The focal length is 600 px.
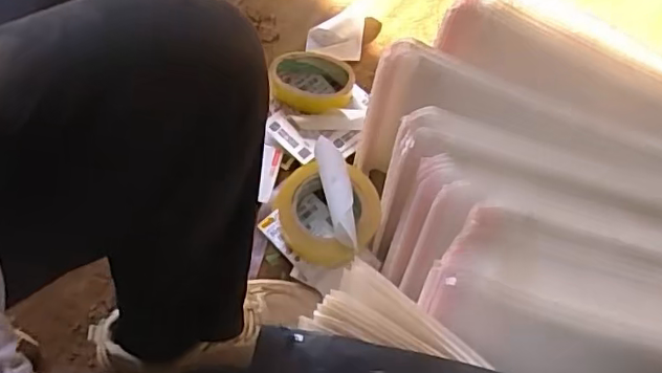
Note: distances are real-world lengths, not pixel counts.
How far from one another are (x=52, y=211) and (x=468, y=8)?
0.477 metres

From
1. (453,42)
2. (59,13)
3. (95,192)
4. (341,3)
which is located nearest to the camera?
(59,13)

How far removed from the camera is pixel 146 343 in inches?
23.03

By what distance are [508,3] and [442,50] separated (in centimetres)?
9.4

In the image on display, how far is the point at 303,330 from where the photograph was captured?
514 mm

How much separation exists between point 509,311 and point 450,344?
0.079 meters

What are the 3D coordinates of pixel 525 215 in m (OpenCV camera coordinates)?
(0.191, 0.028, 0.592)

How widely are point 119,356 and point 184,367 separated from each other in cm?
6.3

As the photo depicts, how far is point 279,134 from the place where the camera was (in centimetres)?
77.0

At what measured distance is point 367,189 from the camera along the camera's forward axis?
686 mm

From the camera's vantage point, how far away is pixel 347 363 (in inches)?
19.18

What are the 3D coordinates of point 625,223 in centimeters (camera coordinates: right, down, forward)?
(29.0, 3.7, 59.3)

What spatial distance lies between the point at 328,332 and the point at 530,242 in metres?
0.220

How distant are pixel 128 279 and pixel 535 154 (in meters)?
0.422

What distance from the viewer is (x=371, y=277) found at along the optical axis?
1.790ft

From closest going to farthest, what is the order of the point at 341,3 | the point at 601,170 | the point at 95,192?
1. the point at 95,192
2. the point at 601,170
3. the point at 341,3

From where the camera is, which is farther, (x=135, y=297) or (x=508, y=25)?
(x=508, y=25)

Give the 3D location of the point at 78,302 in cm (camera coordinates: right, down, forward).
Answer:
(-29.2, 13.3, 69.4)

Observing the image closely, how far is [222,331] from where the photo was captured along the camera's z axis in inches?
22.20

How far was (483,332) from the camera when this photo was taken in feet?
1.838

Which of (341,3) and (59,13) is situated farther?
(341,3)

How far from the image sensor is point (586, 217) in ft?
1.947

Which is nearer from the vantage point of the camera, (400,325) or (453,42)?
(400,325)
